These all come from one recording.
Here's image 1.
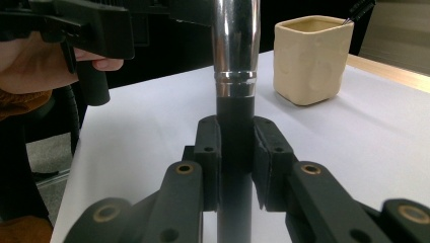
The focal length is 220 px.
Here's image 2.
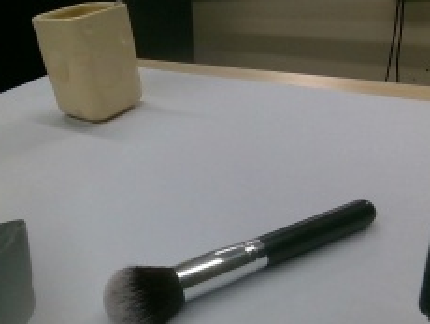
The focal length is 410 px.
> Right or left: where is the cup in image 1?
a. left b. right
b
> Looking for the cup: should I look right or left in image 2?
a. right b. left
b
